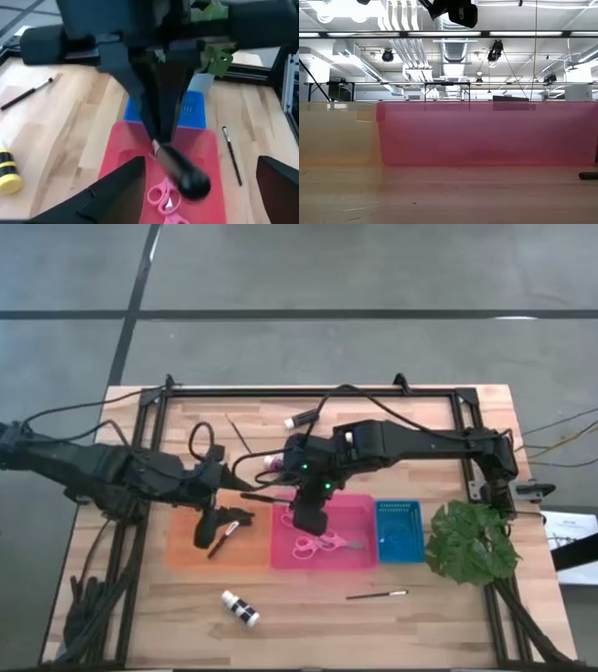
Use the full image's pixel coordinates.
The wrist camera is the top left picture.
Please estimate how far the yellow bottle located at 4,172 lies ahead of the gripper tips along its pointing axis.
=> 236 millimetres
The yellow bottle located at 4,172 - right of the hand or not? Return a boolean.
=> false
